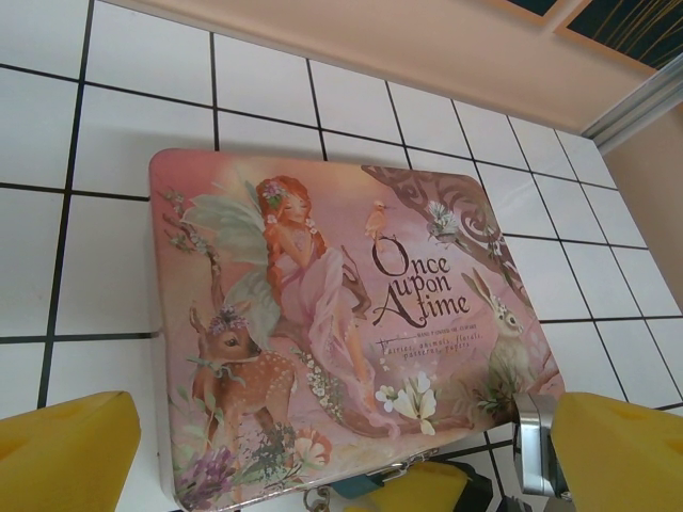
How far does the hand have to reach forward to get level with the tin lid near [320, 268]? I need it in cm. No need to be exact. Tell me briefly. The tin lid near [320, 268]: 14 centimeters.
Right or left: which way to slide the gripper toward the tin lid near [320, 268]? Tell me briefly. Left for the tin lid near [320, 268].
